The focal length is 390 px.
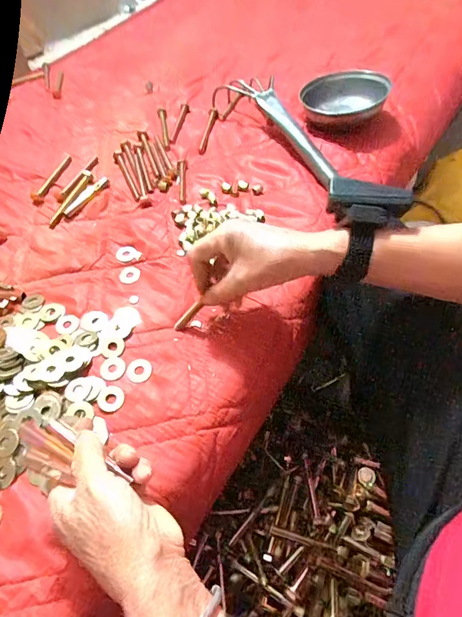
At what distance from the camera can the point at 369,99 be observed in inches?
25.61

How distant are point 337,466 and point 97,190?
1.744 feet

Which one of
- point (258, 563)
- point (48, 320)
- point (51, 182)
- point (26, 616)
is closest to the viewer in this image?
point (26, 616)

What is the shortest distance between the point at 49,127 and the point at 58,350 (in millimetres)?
463

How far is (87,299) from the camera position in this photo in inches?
17.61

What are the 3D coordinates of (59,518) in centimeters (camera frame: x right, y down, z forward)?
(-11.1, 13.6, 25.0)

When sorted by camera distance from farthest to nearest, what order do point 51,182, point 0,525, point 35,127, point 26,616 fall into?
1. point 35,127
2. point 51,182
3. point 0,525
4. point 26,616

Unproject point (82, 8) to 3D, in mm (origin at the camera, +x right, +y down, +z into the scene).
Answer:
(-339, -685, 886)

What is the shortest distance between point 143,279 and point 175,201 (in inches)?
5.72

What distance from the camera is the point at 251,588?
1.626ft

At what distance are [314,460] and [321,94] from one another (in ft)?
2.02

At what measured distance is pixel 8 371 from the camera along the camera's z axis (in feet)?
1.25

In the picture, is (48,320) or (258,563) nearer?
(48,320)

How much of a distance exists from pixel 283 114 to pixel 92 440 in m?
0.51

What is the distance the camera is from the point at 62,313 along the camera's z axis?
17.13 inches

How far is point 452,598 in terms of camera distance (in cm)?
26.8

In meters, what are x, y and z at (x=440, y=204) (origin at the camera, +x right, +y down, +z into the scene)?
(0.502, -0.249, 0.928)

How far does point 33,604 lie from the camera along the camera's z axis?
28.6cm

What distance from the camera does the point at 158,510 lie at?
0.27 metres

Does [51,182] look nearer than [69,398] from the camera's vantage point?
No

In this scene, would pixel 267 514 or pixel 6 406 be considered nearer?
pixel 6 406

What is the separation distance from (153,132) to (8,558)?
1.897 ft

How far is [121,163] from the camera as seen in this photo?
59.0 cm
